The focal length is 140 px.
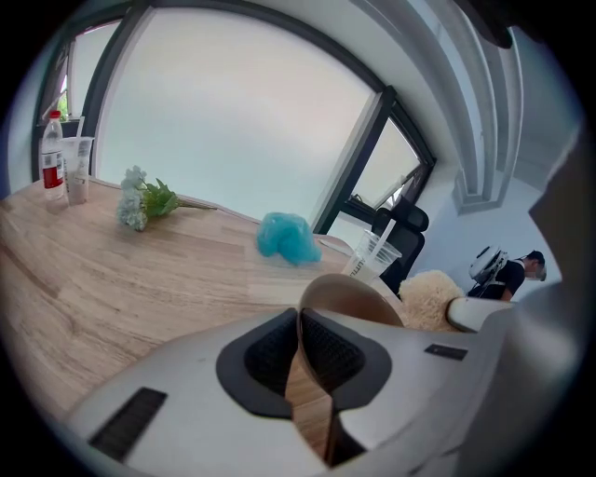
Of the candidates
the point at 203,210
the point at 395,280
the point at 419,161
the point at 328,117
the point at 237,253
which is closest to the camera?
the point at 237,253

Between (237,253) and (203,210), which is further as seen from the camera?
(203,210)

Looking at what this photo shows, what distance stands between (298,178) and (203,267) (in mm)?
733

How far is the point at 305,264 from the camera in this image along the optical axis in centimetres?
36.5

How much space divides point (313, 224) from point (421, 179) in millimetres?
1201

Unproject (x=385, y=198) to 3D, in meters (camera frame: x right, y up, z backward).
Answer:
(0.941, 0.372, -1.313)

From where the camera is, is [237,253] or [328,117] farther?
[328,117]

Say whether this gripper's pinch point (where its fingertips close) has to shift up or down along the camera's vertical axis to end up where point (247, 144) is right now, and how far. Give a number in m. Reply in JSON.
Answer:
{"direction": "up", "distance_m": 0.511}

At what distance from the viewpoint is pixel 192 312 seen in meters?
0.143

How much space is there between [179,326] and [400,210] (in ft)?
3.446

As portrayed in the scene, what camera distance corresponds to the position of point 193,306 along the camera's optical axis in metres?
0.149

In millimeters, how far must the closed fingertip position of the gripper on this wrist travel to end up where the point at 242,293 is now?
144

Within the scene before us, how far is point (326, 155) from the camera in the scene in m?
0.778

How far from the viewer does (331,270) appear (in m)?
0.393

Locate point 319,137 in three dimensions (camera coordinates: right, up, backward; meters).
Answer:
(0.138, 0.559, -0.710)

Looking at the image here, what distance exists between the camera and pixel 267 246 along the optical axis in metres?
0.323

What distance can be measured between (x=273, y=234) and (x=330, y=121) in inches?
30.84

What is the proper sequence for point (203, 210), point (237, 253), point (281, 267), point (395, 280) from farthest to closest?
point (395, 280) → point (203, 210) → point (281, 267) → point (237, 253)

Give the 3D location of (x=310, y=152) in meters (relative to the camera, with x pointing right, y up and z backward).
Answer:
(0.084, 0.475, -0.743)

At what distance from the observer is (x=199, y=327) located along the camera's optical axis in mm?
133

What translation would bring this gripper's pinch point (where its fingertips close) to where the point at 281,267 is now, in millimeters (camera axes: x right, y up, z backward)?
(-41, -23, -200)

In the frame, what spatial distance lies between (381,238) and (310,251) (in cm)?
17.3

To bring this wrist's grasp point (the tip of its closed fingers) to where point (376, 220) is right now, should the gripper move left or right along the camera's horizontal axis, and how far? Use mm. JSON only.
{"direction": "right", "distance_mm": 474}

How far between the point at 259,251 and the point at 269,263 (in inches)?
1.66

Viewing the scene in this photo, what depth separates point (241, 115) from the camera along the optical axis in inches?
21.22

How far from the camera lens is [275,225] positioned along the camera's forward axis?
13.23 inches

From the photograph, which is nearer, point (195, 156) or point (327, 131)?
point (195, 156)
